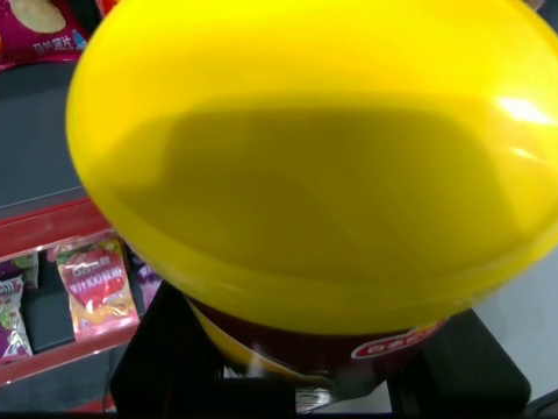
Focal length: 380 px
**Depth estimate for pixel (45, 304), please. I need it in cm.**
Looks like 66.9 centimetres.

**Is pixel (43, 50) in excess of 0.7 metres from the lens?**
no

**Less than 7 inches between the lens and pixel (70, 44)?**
no

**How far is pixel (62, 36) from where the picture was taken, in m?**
Maybe 0.385 metres.

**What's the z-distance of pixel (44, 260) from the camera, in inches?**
Roughly 27.5 inches.

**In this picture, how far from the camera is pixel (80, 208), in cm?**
Estimated at 31.5 centimetres.

